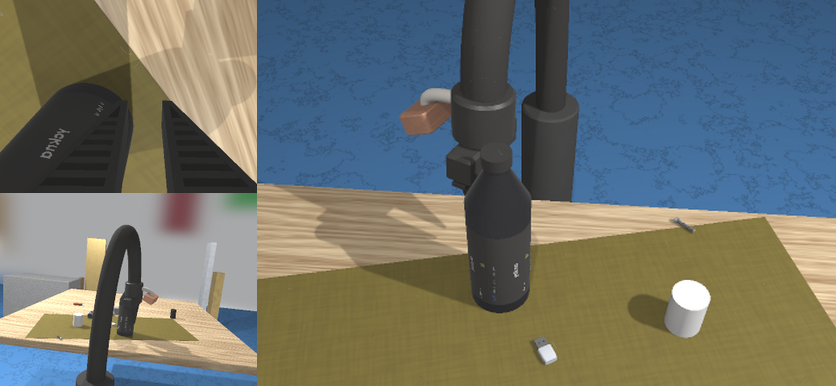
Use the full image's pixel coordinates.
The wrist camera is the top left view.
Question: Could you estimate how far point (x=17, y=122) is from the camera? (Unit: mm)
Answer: 206 mm, roughly.

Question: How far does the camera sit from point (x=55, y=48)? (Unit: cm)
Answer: Its depth is about 17.5 cm.

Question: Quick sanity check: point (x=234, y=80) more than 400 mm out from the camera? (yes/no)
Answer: no

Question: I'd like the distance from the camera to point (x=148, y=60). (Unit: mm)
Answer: The depth is 171 mm.

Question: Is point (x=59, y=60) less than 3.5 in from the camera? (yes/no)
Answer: no

